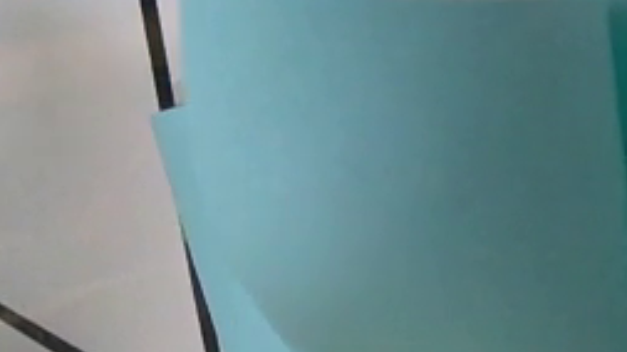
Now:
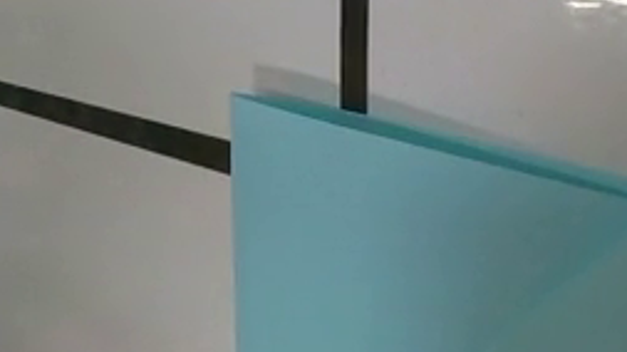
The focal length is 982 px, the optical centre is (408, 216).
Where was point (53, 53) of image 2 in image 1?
[15, 280]
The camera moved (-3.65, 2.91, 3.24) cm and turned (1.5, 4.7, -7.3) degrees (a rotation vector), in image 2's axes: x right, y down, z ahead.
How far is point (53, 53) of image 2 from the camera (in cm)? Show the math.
Same point in image 1: (15, 280)
Lens distortion: small
Without the rotation = (15, 280) rotated by (-1.5, -4.7, 7.3) degrees = (-89, 251)
Disparity in y = 251 - 53 = 198 px
Pixels from centre = 251 - 216 = 35 px
Depth = (focal length * move down - pixels from centre * move ahead) / disparity = (982 * 2.91 - 35 * 3.24) / 198 = (2857.62 - 113.4) / 198 = 2744.22 / 198 = 13.9 cm
